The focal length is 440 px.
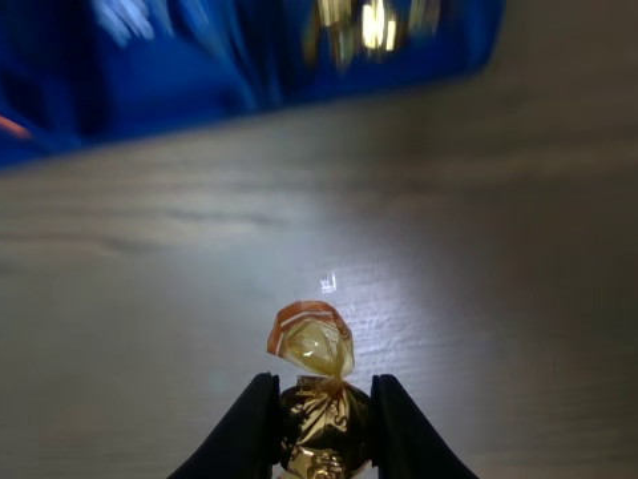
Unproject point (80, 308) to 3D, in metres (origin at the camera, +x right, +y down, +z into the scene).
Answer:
(-0.147, 0.042, 0.272)

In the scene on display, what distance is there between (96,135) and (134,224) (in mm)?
60

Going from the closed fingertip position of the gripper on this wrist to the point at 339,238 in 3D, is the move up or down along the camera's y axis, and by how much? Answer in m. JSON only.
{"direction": "up", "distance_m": 0.032}

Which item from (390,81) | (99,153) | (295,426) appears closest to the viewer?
(295,426)

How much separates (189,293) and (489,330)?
0.179 m

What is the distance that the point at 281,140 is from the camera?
0.247 m

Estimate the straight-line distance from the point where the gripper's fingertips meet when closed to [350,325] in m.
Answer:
0.159

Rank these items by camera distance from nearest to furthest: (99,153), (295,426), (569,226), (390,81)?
(295,426) → (390,81) → (569,226) → (99,153)

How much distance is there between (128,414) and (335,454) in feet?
0.783

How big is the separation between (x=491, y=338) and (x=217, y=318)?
0.162 metres

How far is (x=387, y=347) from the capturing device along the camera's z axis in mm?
256

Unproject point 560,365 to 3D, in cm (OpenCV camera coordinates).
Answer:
(14.1, 7.3, 24.7)

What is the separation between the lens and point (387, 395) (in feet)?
0.270

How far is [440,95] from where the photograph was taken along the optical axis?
23.5 centimetres

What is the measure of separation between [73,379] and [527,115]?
0.314 m

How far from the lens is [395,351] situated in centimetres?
25.6

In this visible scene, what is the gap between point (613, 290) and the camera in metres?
0.239

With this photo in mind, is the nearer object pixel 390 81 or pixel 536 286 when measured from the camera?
pixel 390 81

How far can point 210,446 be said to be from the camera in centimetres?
6.4

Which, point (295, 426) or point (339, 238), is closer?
point (295, 426)

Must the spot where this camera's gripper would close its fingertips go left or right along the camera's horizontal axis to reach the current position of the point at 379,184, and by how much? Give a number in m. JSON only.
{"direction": "right", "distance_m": 0.030}

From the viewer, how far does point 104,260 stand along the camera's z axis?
0.266 metres

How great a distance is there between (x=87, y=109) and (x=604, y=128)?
26.9cm

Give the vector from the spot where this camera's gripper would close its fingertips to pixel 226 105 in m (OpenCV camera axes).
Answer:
(-0.050, -0.098, 0.120)

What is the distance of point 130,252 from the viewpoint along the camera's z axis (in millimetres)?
264

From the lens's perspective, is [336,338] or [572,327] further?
[572,327]

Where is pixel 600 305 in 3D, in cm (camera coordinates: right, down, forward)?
(16.0, 3.8, 24.1)
